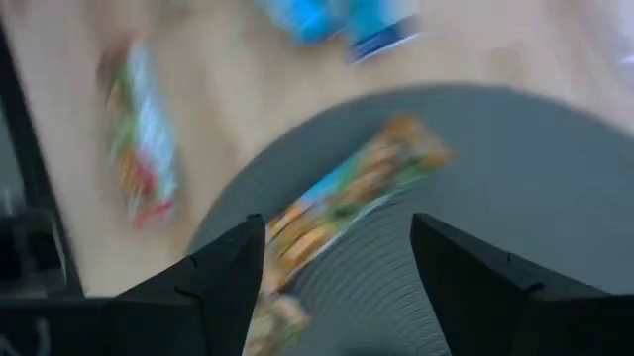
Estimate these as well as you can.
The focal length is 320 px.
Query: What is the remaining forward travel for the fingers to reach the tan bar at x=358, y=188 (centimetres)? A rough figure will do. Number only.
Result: 9
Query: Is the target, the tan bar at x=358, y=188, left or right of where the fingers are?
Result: right
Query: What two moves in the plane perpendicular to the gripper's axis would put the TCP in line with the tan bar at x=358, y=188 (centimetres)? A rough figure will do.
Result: right: 2, down: 2
